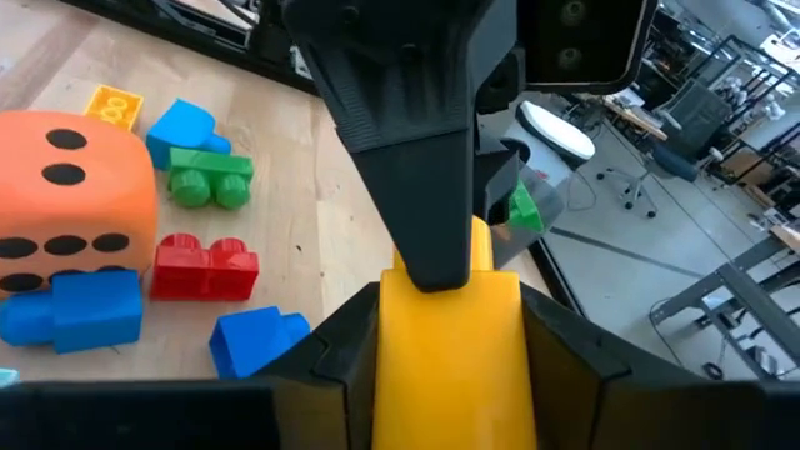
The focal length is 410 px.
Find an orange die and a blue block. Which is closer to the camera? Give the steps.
Orange die: at (79, 199), depth: about 19.6 cm
Blue block: at (254, 335), depth: about 24.6 cm
Depths: 19.6 < 24.6
Closer to the camera: orange die
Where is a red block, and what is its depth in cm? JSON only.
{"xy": [198, 274], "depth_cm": 26.0}
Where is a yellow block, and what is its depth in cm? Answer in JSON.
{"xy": [115, 105], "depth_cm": 33.2}
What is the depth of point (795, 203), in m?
4.609
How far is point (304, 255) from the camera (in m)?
0.350
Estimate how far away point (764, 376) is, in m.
2.225
